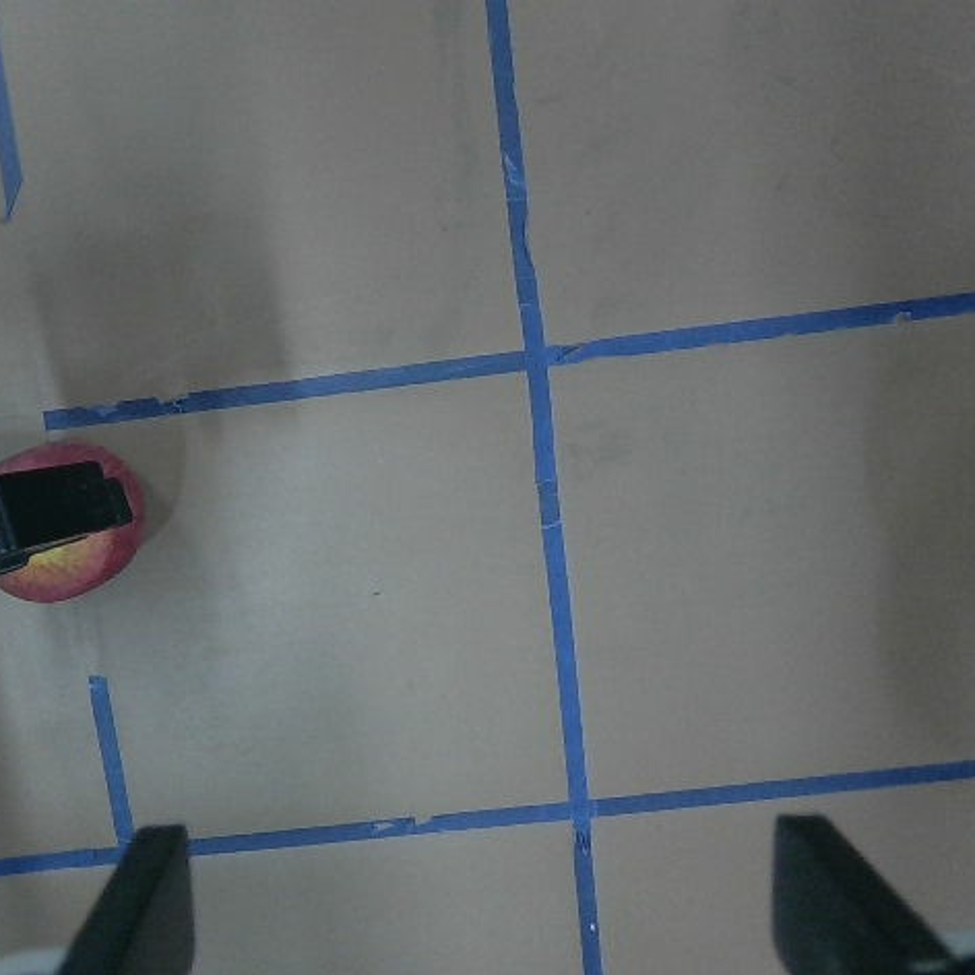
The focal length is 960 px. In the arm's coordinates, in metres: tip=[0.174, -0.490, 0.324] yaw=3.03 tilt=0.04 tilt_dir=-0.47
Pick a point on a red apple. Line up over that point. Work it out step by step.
Red apple: at (73, 569)
Spot straight below the gripper: (456, 545)
Gap right in the picture: about -0.175 m
Gap up in the picture: about 0.001 m
Picture right, in the arm's axes = (cos(yaw), sin(yaw)) = (cos(3.03), sin(3.03)) = (-0.994, 0.111)
Picture up, in the arm's axes = (-sin(yaw), cos(yaw)) = (-0.111, -0.994)
Move = gap right * picture right + gap up * picture up = -0.175 * (-0.994, 0.111) + 0.001 * (-0.111, -0.994) = (0.174, -0.020) m
Target = tip + move = (0.174, -0.490) + (0.174, -0.020) = (0.348, -0.510) m
Distance to move = sqrt(0.174^2 + (-0.020)^2) = 0.175 m
Lined up before moving (within 0.02 m)? 0.175 >= 0.02, so no
